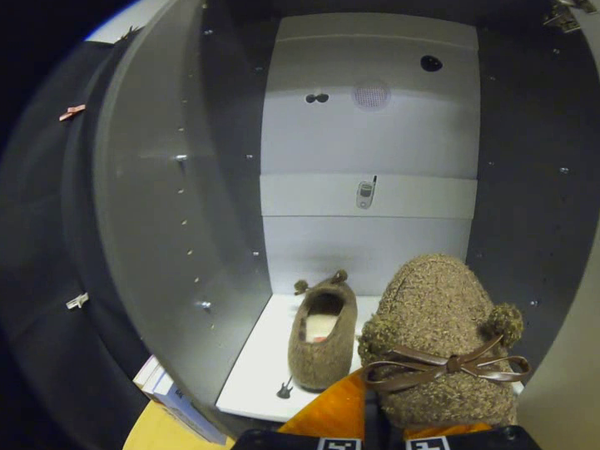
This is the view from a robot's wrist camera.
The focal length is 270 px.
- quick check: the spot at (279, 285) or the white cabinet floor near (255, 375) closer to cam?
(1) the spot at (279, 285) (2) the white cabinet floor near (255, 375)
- 2
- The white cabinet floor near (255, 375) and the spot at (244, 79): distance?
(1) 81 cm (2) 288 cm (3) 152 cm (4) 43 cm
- 4
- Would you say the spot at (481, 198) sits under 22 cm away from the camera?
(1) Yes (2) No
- 2
